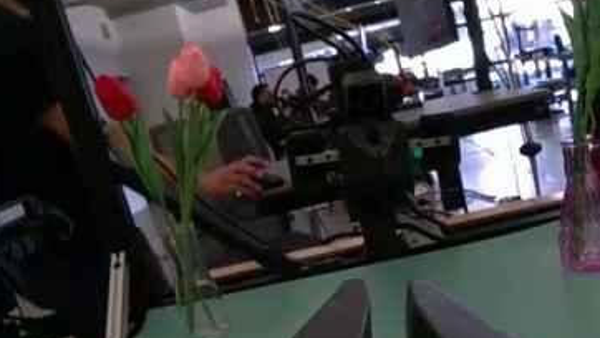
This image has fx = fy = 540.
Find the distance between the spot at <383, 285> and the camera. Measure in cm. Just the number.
66.0
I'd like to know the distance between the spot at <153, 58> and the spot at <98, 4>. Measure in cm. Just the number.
68.8
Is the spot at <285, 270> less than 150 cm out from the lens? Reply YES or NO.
YES.
